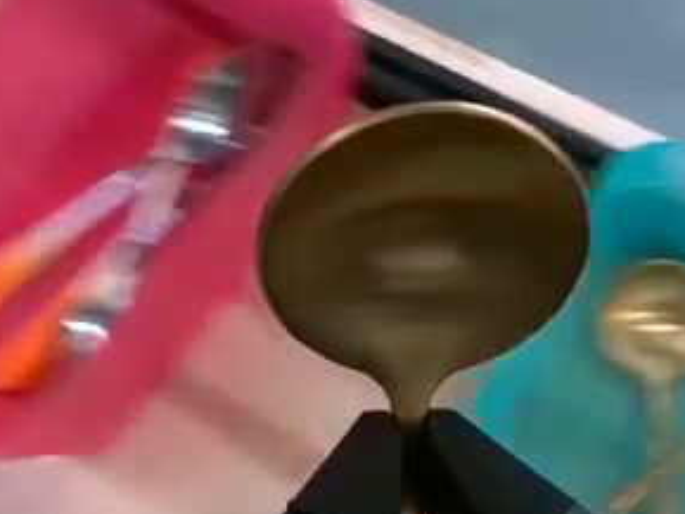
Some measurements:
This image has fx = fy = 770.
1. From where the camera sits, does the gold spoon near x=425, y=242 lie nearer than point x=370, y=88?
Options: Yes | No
Yes
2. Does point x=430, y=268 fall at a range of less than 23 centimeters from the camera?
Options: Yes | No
Yes
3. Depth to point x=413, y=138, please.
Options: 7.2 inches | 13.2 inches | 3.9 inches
3.9 inches
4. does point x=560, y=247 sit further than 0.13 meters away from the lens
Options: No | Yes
No
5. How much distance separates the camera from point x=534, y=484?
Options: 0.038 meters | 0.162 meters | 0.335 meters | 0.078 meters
0.078 meters
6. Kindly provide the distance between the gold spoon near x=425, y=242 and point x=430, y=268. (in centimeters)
0.4 centimeters
